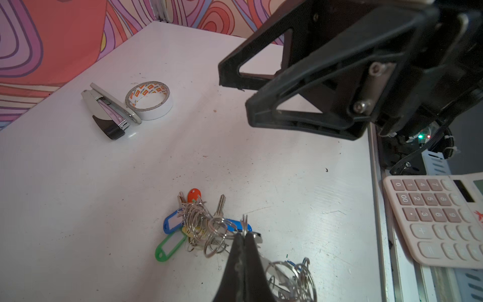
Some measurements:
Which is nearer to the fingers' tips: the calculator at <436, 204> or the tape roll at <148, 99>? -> the calculator
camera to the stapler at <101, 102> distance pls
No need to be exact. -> 35 centimeters
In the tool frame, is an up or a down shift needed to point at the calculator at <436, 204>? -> down
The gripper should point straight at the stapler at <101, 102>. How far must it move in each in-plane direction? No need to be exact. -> left: 29 centimeters; up: 1 centimeter
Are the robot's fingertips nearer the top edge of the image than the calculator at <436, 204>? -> no
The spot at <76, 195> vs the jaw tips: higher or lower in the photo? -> higher
